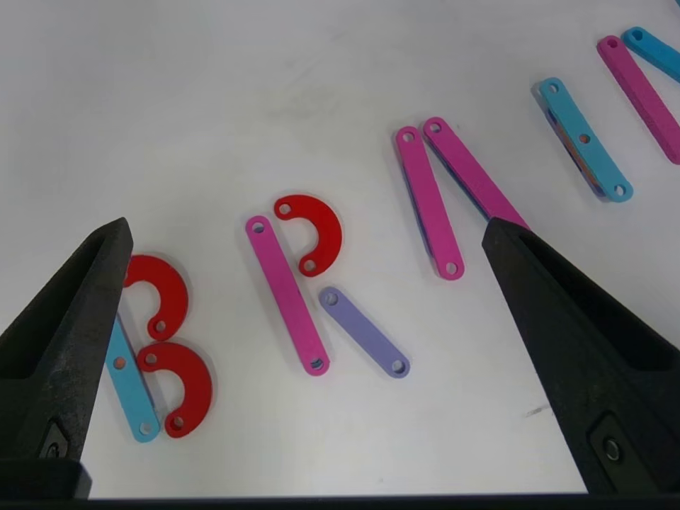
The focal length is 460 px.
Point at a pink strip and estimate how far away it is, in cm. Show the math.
Pixel: (262, 238)
Edge pixels: (254, 217), (321, 374)
Apparent span = √((321 - 254)² + (374 - 217)²) = 171 px
True span ≈ 13.1 cm
Distance = focal length × true span / apparent span = 460 × 13.1 / 171 = 35.2 cm
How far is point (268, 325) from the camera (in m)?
0.354
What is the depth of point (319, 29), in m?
0.409
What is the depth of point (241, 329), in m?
0.353
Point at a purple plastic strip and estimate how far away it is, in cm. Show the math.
Pixel: (338, 305)
Edge pixels: (322, 290), (405, 375)
Apparent span = √((405 - 322)² + (375 - 290)²) = 119 px
True span ≈ 8.9 cm
Distance = focal length × true span / apparent span = 460 × 8.9 / 119 = 34.4 cm
